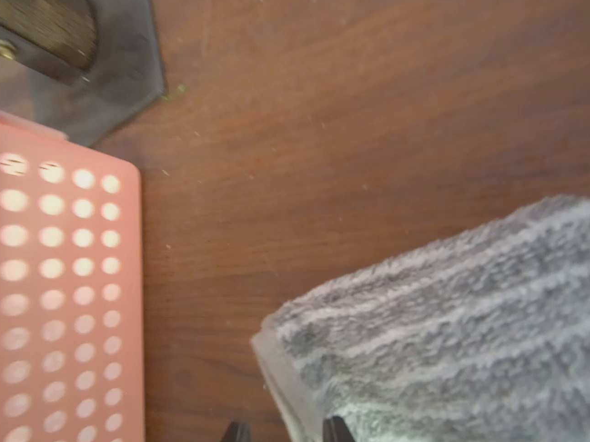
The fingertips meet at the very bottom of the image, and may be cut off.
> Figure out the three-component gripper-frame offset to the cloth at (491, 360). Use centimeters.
Right by 7.3 cm, then up by 1.5 cm, then forward by 1.6 cm.
